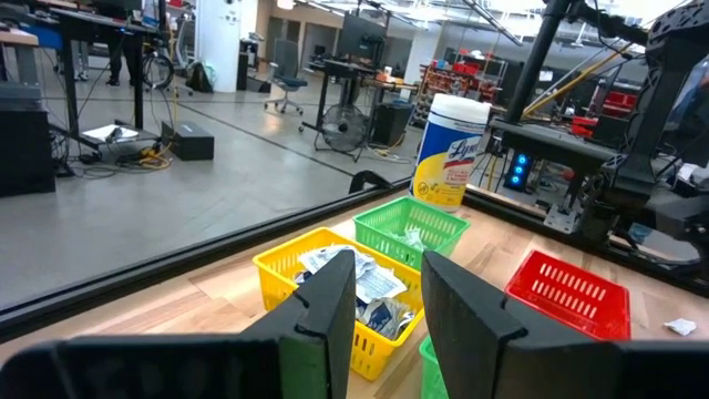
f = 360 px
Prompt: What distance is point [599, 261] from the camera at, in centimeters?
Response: Around 68 cm.

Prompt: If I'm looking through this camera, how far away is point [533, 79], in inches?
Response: Roughly 39 in from the viewpoint.

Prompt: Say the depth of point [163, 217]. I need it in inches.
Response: I'd say 82 in.

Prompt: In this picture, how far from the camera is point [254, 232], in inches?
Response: Somewhere near 20 in.

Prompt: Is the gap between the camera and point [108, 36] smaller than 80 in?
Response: nope

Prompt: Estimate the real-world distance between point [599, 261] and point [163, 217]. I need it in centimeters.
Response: ~213 cm

